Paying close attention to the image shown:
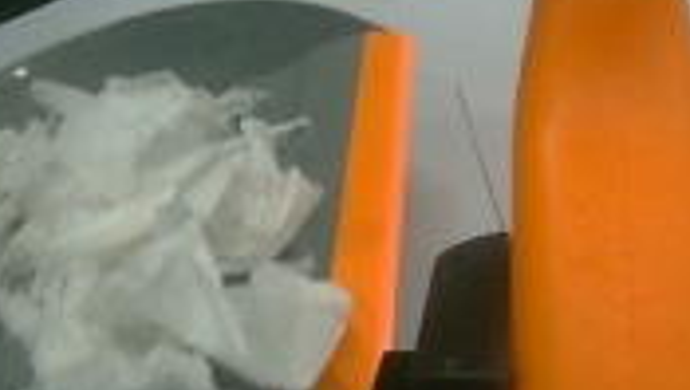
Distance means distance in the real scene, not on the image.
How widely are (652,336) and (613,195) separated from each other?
0.054ft

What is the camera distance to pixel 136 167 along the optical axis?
25.0cm

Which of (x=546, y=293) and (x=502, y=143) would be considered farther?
(x=502, y=143)

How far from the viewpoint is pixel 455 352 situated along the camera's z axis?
0.080m

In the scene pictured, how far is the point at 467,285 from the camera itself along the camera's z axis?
0.095 metres

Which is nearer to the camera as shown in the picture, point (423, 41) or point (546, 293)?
point (546, 293)

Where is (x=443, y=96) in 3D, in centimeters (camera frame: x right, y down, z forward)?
(4.4, -4.2, 37.2)

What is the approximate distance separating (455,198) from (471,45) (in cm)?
10.3

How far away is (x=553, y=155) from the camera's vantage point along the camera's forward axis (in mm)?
91

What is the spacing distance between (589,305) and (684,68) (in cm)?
3.2

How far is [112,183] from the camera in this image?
24.8cm

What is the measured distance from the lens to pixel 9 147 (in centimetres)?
27.1

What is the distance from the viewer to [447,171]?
1.102 ft

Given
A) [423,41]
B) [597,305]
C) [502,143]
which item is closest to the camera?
[597,305]

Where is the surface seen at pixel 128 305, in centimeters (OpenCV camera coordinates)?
(-5.0, 2.7, 21.6)

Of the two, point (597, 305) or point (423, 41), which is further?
point (423, 41)

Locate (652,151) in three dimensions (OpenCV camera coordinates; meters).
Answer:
(0.033, -0.005, 0.088)

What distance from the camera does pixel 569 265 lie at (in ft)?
0.275

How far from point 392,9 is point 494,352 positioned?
370mm

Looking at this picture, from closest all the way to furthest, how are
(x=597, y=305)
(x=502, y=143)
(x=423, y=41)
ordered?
(x=597, y=305) < (x=502, y=143) < (x=423, y=41)

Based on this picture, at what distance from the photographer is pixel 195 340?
0.673 feet
